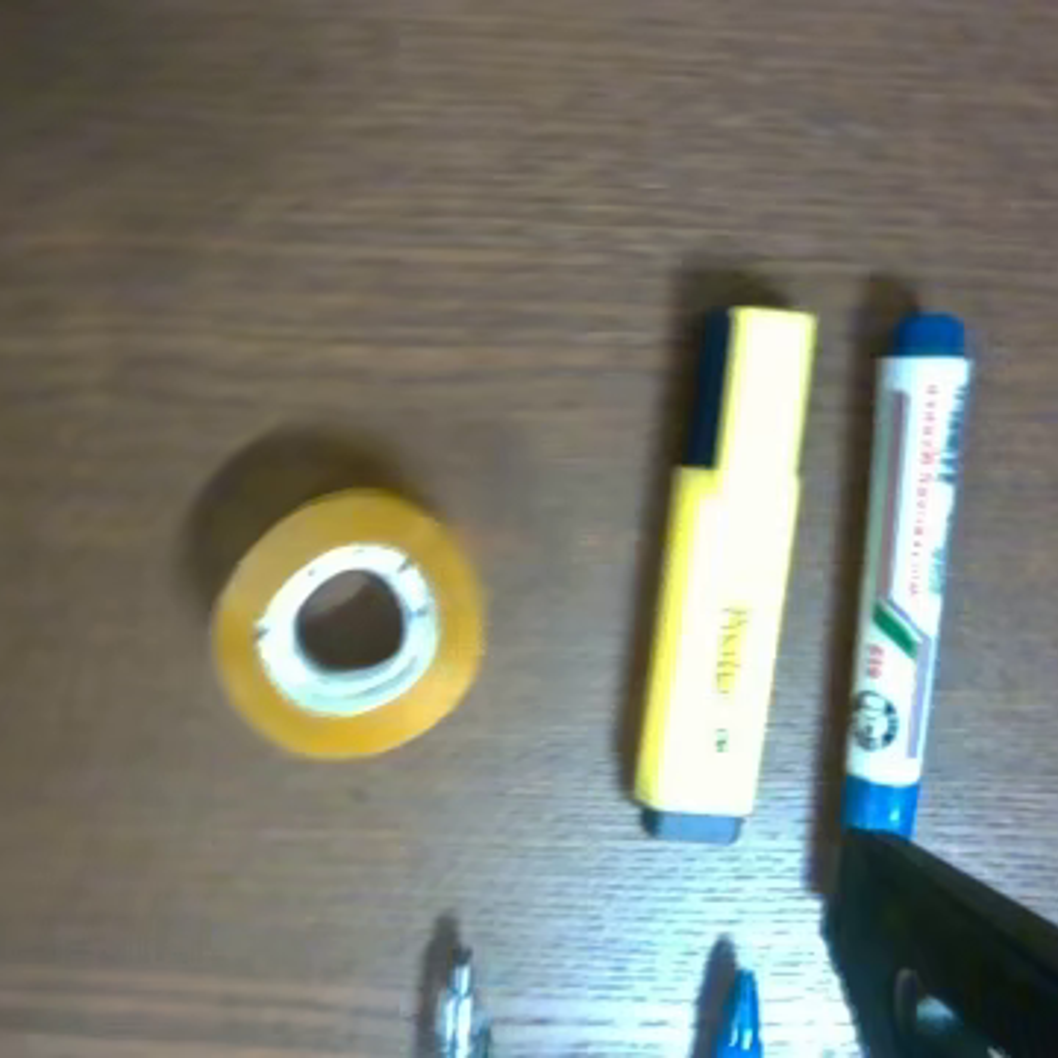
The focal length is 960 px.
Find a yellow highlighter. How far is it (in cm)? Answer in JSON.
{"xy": [736, 480], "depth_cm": 19.9}
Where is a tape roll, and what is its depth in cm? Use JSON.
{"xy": [336, 715], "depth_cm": 20.1}
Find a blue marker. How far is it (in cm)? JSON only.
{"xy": [924, 371], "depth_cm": 19.8}
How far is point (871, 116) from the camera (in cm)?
20.4
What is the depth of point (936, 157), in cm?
20.6
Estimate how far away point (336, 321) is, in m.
0.208
